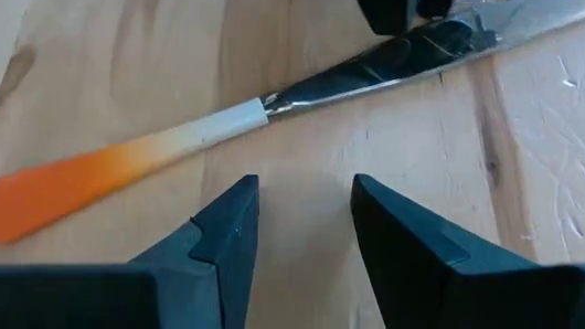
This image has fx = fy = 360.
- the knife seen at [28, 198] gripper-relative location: 9.3 cm to the left; 0.6 cm down; 0.5 cm forward
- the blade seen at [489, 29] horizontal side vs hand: right
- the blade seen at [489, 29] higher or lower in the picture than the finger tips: higher
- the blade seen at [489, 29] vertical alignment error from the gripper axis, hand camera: 4.5 cm up
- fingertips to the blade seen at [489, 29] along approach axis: 3.7 cm
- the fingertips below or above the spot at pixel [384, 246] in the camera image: above
